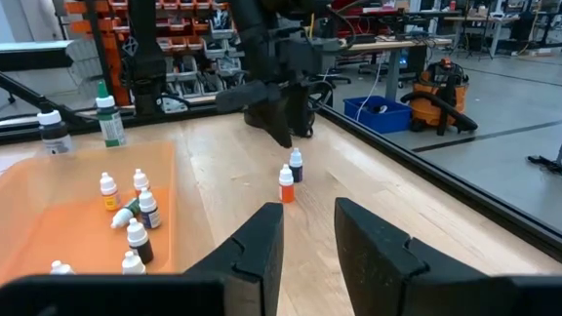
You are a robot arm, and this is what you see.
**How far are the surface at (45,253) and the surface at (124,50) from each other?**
1.4 feet

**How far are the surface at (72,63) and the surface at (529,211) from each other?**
10.8 feet

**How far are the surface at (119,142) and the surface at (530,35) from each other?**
20.4 feet

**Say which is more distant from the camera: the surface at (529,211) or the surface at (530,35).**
the surface at (530,35)

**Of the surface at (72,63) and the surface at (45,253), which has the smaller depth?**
the surface at (45,253)

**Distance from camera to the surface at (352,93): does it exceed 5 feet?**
yes

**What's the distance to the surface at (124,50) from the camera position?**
2.0 feet

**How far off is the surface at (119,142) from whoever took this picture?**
1.8 feet

